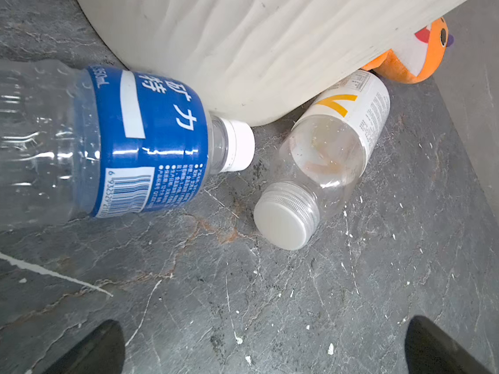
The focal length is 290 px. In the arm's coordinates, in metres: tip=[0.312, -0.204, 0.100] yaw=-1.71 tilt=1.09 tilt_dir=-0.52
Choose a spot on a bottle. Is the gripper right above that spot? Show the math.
Bottle: at (318, 165)
Spot straight below the gripper: (166, 343)
Error right in the image ≈ 0.069 m
Error up in the image ≈ 0.100 m
Image right, in the arm's axes = (cos(yaw), sin(yaw)) = (cos(-1.71), sin(-1.71)) = (-0.139, -0.990)
Image up, in the arm's axes = (-sin(yaw), cos(yaw)) = (0.990, -0.139)
Move = error right · image right + error up · image up = 0.069 · (-0.139, -0.990) + 0.100 · (0.990, -0.139) = (0.089, -0.082) m
Goal = tip + move = (0.312, -0.204) + (0.089, -0.082) = (0.401, -0.286) m
Distance to move = √(0.089² + (-0.082)²) = 0.121 m
Lined up (within 0.02 m)? 0.121 ≥ 0.02, so no
